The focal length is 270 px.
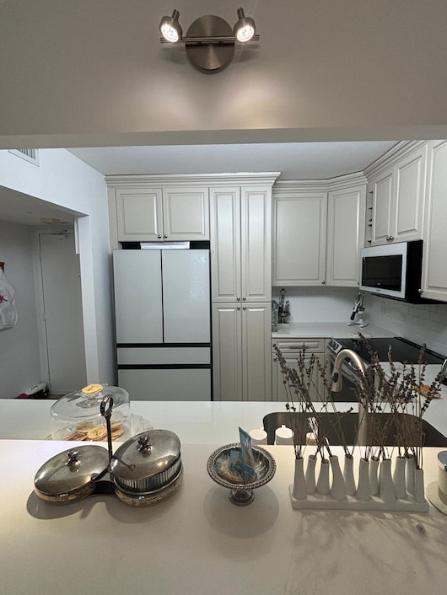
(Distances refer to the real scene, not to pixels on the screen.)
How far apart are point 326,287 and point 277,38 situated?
2.64 metres

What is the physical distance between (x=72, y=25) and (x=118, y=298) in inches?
74.4

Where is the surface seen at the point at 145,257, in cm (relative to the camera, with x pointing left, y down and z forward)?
(68, -35, 237)

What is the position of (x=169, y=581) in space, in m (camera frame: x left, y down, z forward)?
(0.10, 0.53, 0.51)

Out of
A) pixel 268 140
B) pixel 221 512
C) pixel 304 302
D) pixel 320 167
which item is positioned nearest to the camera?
pixel 221 512

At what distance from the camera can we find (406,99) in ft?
2.32

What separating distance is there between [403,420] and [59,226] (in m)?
3.58

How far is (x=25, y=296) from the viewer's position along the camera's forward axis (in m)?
3.13

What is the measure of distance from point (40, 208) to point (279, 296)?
238 centimetres

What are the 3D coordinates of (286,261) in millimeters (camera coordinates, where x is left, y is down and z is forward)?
(-655, -374, 2758)

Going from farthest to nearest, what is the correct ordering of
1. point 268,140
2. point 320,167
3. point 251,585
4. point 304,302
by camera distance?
point 304,302
point 320,167
point 268,140
point 251,585

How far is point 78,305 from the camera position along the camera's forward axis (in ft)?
10.9

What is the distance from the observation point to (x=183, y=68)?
0.76 meters

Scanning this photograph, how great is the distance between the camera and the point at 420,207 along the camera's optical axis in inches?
64.2

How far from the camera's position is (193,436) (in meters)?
1.15

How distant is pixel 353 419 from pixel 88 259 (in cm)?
220

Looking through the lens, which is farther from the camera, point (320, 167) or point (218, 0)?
point (320, 167)

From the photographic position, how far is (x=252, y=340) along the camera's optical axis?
8.47 ft

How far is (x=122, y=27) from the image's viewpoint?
765mm

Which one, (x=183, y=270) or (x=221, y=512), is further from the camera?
(x=183, y=270)

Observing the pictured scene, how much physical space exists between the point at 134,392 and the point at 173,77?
2397 millimetres

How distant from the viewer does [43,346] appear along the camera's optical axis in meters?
3.35
